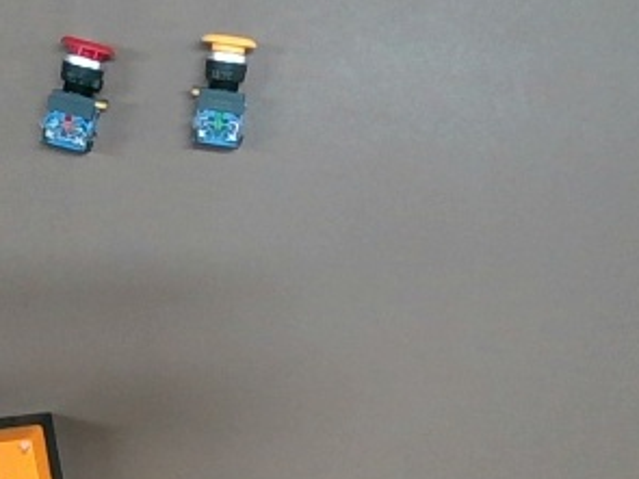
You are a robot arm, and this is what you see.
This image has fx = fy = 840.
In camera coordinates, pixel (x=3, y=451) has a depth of 56.7 cm.
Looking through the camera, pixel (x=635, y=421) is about 67.0 cm away.
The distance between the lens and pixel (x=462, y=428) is 65.8 cm.
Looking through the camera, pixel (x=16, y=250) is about 61.3 cm away.
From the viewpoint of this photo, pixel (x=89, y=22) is 59.9 cm away.
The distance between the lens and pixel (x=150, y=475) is 64.2 cm.
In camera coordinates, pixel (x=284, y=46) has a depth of 61.4 cm.
